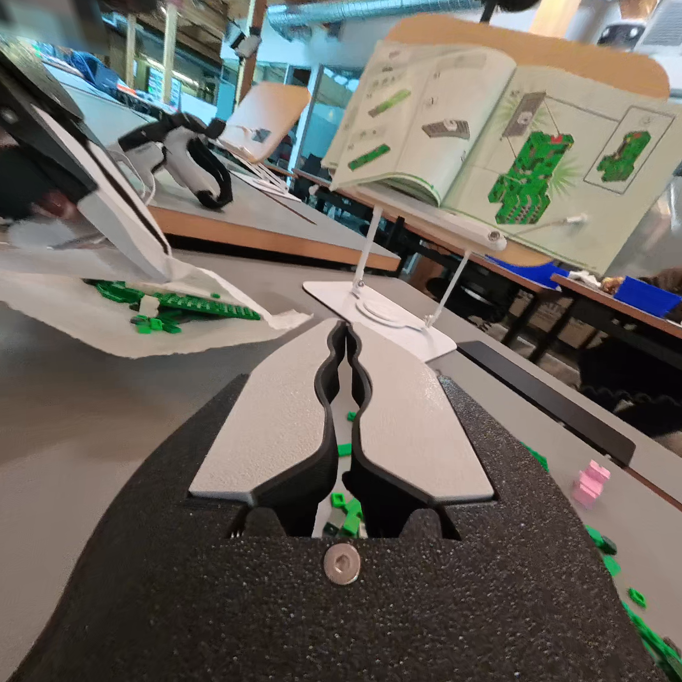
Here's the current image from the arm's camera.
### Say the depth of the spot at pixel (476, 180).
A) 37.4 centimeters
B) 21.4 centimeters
A) 37.4 centimeters

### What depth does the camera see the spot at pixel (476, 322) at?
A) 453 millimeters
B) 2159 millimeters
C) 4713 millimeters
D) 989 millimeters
B) 2159 millimeters

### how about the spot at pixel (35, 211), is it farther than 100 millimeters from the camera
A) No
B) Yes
B) Yes

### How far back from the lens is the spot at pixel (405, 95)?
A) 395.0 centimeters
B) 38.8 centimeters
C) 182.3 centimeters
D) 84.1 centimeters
B) 38.8 centimeters

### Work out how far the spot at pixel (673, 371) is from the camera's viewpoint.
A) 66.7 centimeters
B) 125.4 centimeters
B) 125.4 centimeters

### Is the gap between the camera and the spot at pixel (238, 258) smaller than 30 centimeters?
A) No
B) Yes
A) No

